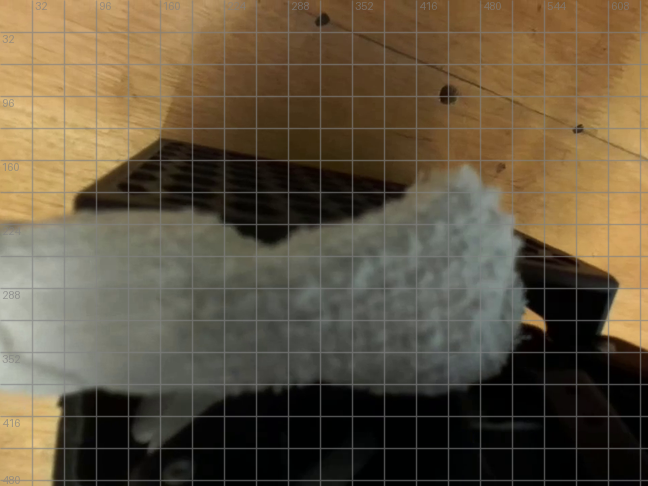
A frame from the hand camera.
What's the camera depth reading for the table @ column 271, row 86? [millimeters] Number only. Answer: 227
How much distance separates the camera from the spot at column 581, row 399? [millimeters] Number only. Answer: 92
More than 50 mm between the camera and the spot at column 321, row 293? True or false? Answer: true
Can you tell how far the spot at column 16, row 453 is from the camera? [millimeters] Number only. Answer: 257
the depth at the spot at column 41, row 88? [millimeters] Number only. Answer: 212
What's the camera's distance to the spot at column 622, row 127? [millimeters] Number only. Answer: 265
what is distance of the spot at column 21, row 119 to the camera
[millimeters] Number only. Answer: 214
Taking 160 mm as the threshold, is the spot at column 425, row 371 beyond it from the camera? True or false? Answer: false
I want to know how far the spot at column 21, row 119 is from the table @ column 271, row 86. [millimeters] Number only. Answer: 106
